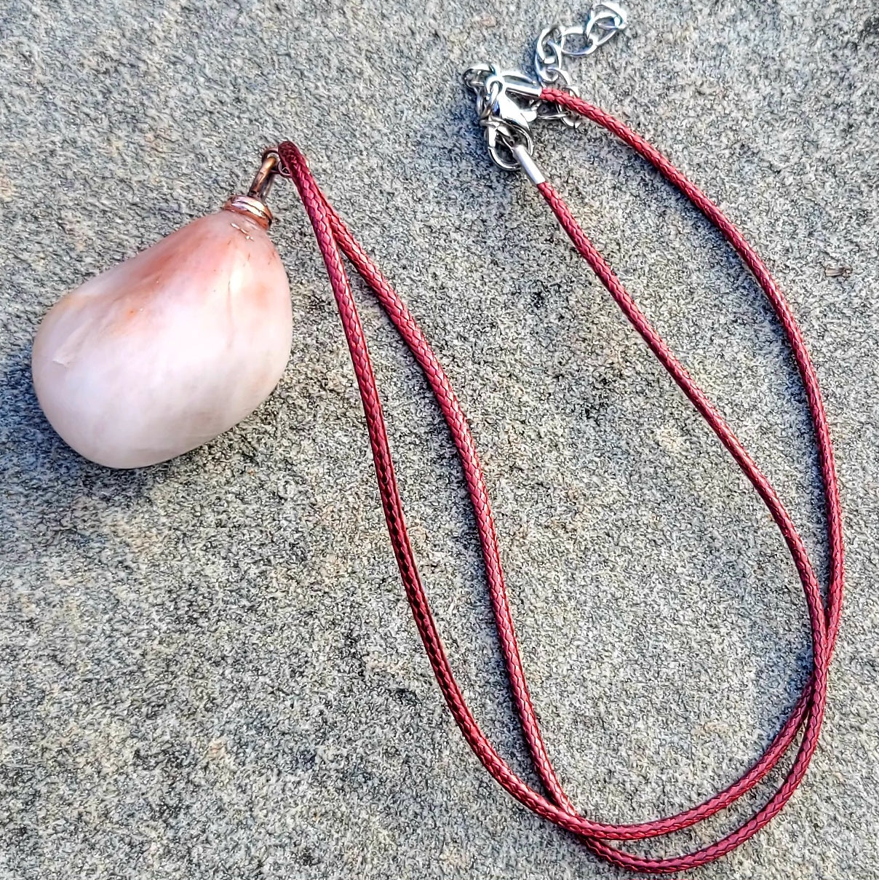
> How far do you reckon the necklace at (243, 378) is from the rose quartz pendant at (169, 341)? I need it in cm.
Approximately 1.0 cm
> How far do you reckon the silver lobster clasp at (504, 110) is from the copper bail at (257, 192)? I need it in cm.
Approximately 3.7 cm
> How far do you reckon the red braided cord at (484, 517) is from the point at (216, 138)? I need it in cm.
Approximately 6.4 cm
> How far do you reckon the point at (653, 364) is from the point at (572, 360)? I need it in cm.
Approximately 1.1 cm
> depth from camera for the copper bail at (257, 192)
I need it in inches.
Approximately 5.8 in
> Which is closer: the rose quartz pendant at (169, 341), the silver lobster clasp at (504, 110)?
The rose quartz pendant
